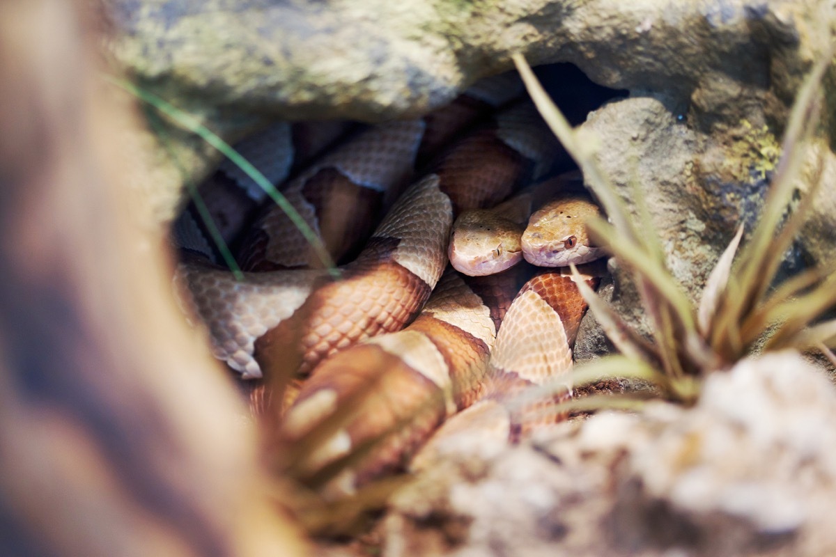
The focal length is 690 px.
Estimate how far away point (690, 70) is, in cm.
25.0
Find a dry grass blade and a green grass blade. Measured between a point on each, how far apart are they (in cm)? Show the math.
Dry grass blade: at (778, 200), depth ≈ 20.0 cm
Green grass blade: at (235, 159), depth ≈ 21.4 cm
Gap across the image ≈ 16.1 cm
Depth gap = 21.4 − 20.0 = 1.4 cm
Distance = √(gap across the image² + depth gap²) = √(16.1² + 1.4²) = 16.2 cm
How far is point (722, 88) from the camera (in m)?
0.247
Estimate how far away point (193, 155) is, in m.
0.231
